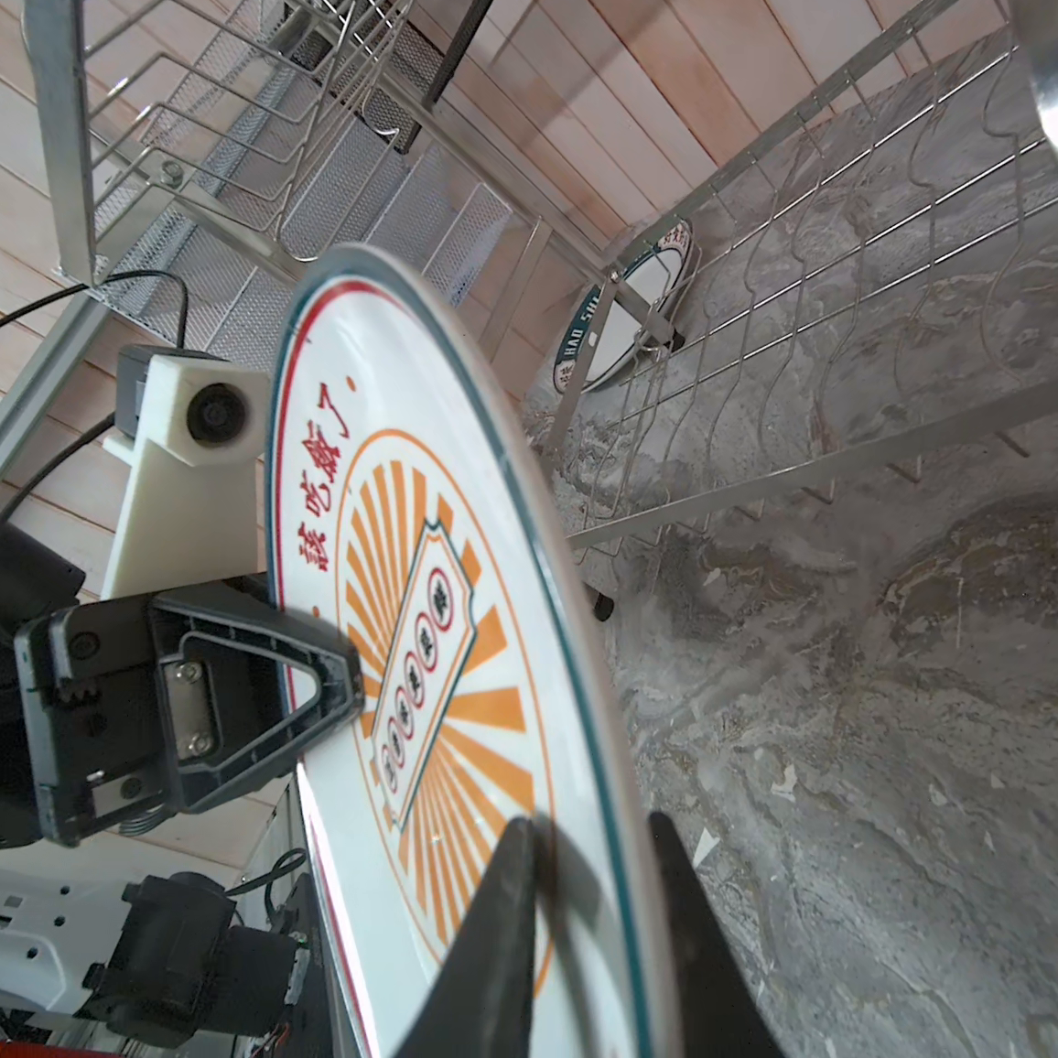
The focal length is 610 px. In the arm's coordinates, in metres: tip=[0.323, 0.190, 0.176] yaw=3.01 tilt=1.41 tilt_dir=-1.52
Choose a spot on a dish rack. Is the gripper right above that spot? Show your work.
Dish rack: pixel (942, 283)
Going straight down, the gripper lands at: (1052, 1040)
Offset right in the picture ≈ 0.101 m (measured in the arm's xy plane; from this camera angle, the point appears left of the landing spot)
Offset up in the picture ≈ 0.283 m
Picture right, in the arm's axes = (cos(yaw), sin(yaw)) = (cos(3.01), sin(3.01)) = (-0.991, 0.131)
Picture up, in the arm's axes = (-sin(yaw), cos(yaw)) = (-0.131, -0.991)
Move = offset right · picture right + offset up · picture up = 0.101 · (-0.991, 0.131) + 0.283 · (-0.131, -0.991) = (-0.137, -0.267) m
Goal = tip + move = (0.323, 0.190) + (-0.137, -0.267) = (0.186, -0.077) m
Distance to move = √((-0.137)² + (-0.267)²) = 0.300 m
Lined up (within 0.02 m)? 0.300 ≥ 0.02, so no
